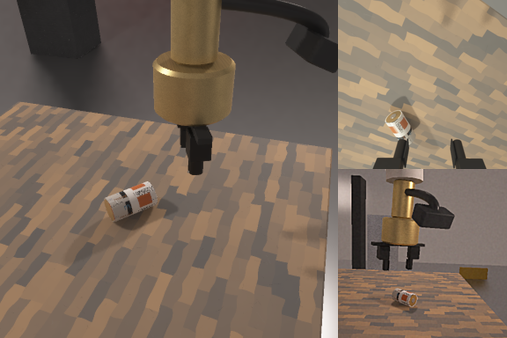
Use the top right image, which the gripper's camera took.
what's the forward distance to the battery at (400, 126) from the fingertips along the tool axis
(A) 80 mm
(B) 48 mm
A
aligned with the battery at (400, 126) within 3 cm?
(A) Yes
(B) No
B
